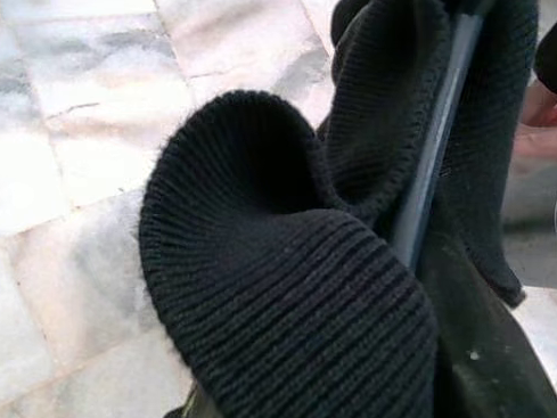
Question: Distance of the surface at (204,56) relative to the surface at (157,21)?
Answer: 0.133 m

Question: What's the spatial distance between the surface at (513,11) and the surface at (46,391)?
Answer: 0.833 m

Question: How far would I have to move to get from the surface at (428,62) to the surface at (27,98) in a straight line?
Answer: 0.992 m

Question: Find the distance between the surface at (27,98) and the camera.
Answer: 0.910 m

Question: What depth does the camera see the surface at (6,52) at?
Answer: 0.941 m

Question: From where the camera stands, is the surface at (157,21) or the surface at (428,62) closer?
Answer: the surface at (428,62)

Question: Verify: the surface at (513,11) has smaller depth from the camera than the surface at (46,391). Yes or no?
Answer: yes

